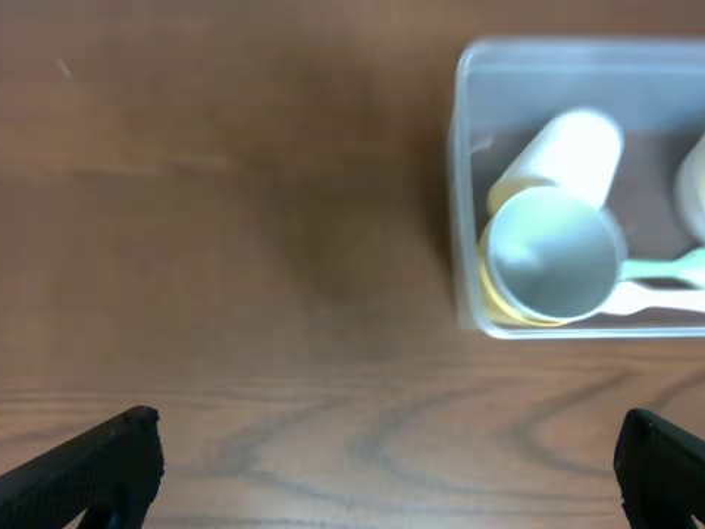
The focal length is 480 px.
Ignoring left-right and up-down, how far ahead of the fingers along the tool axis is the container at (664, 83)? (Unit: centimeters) about 28.5 cm
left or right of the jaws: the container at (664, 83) right
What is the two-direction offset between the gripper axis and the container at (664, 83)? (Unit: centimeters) 19.8 cm right, 4.3 cm up
